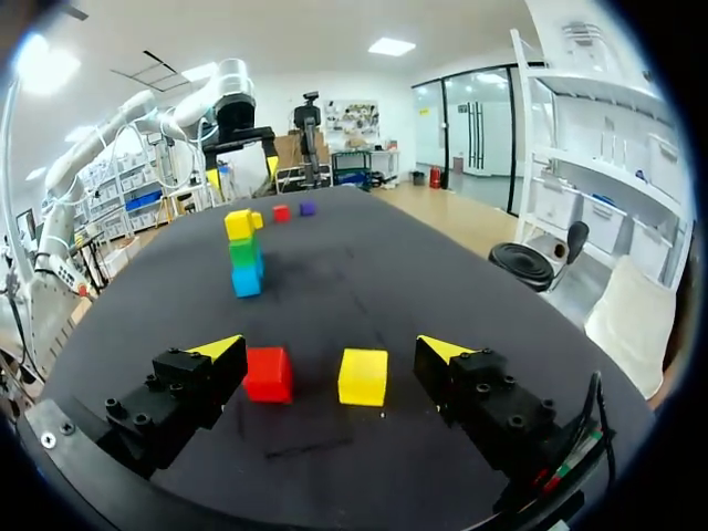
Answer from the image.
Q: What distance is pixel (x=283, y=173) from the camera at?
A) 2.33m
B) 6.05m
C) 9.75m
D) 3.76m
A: D
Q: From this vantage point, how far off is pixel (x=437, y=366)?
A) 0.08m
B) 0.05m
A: A
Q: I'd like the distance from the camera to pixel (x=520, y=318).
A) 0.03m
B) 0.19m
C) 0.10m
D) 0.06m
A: B
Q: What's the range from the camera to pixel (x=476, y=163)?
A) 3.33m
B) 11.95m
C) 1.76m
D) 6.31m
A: A
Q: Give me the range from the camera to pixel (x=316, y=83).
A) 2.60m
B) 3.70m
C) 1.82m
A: B
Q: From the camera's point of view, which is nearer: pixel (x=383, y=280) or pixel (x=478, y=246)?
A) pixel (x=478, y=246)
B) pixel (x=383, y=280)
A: B
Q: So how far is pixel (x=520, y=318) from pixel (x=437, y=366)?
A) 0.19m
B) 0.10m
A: A
